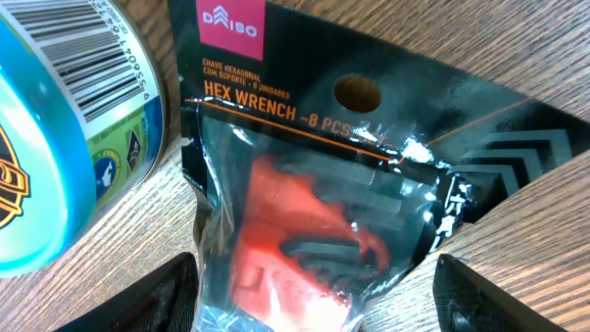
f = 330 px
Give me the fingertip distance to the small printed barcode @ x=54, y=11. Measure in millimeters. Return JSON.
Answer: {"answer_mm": 84}
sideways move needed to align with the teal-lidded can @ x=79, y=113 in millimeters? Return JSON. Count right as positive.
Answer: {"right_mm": -44}
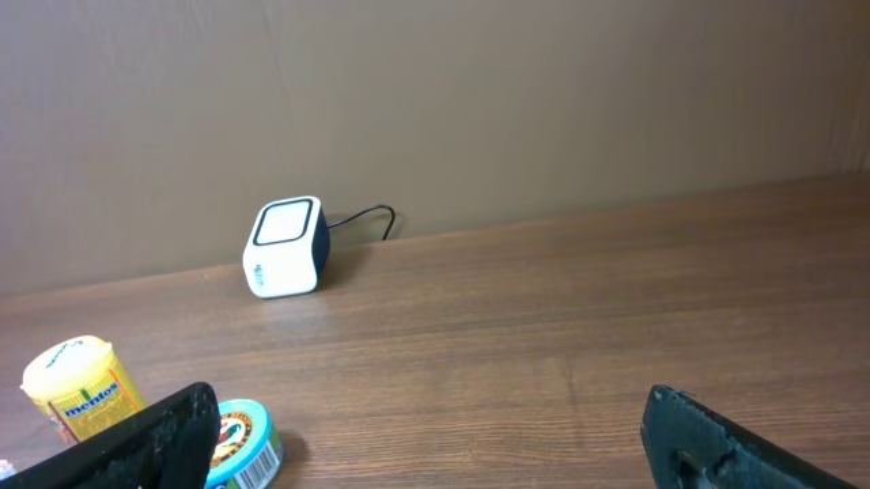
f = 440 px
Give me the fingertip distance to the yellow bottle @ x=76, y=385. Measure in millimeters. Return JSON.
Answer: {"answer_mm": 343}
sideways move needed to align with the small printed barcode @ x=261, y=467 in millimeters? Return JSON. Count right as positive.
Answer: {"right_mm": -115}
